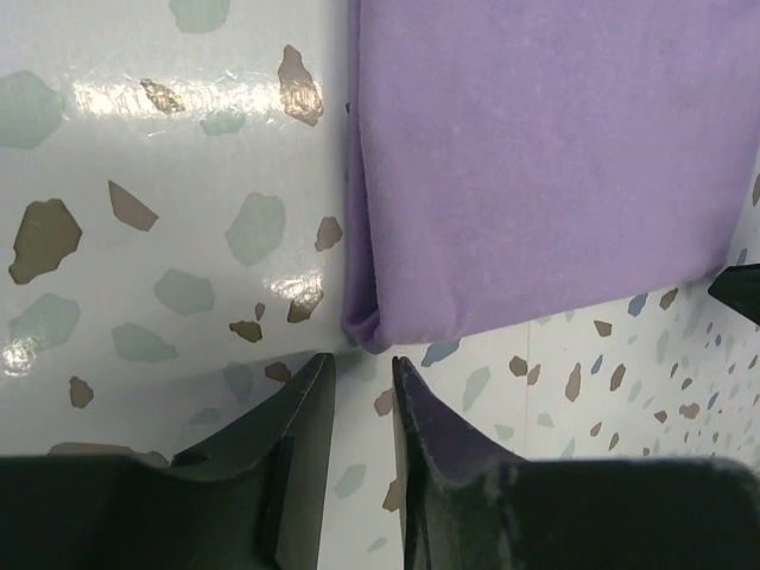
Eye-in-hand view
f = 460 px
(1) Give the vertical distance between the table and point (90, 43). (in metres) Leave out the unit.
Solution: 0.000
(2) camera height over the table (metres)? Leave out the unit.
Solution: 0.131
